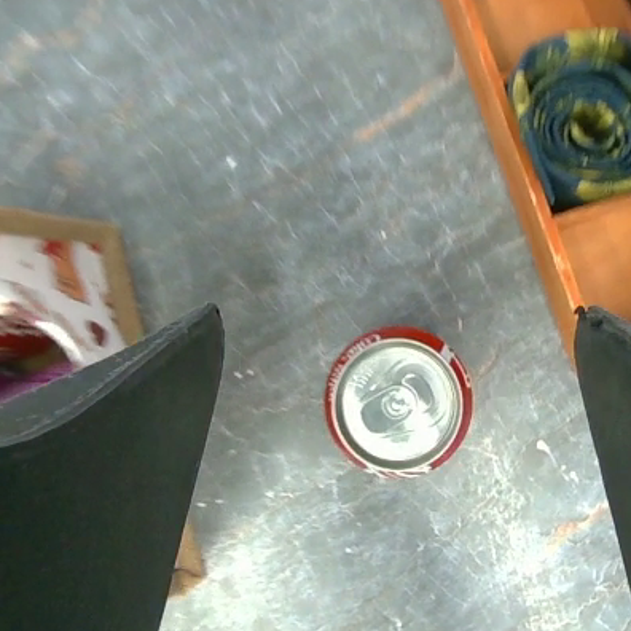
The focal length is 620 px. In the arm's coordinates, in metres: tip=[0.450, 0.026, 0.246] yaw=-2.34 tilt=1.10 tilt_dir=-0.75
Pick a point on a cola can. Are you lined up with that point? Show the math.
Cola can: at (399, 388)
Going straight down, the gripper lands at: (407, 355)
Error right in the picture ≈ -0.004 m
Error up in the picture ≈ -0.013 m
Picture right, in the arm's axes = (cos(yaw), sin(yaw)) = (cos(-2.34), sin(-2.34)) = (-0.696, -0.718)
Picture up, in the arm's axes = (-sin(yaw), cos(yaw)) = (0.718, -0.696)
Move = error right × picture right + error up × picture up = -0.004 × (-0.696, -0.718) + (-0.013) × (0.718, -0.696) = (-0.007, 0.012) m
New position = tip + move = (0.450, 0.026) + (-0.007, 0.012) = (0.443, 0.038) m
Distance to move = √((-0.007)² + 0.012²) = 0.014 m
Lined up (within 0.02 m)? 0.014 < 0.02, so yes
